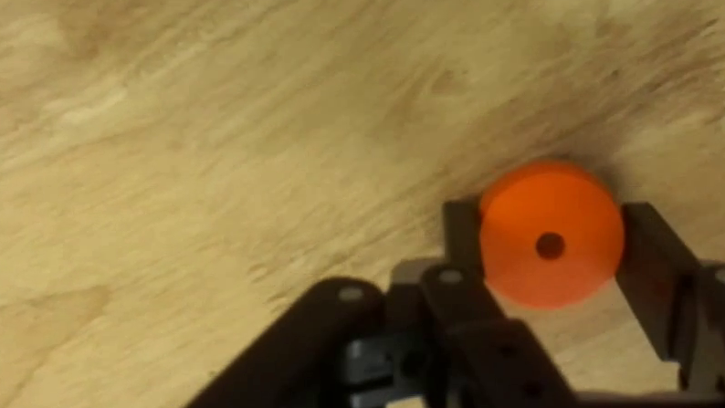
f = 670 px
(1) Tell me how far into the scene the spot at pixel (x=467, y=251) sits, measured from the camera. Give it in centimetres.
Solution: 13.9 cm
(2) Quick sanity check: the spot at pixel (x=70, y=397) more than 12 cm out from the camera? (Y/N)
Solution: Y
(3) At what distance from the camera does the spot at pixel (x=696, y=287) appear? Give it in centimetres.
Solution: 12.0 cm
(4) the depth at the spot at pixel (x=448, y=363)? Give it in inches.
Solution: 4.2 in
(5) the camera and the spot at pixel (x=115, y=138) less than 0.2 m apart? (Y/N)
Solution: Y
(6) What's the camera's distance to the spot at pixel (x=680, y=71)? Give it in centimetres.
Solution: 16.1 cm
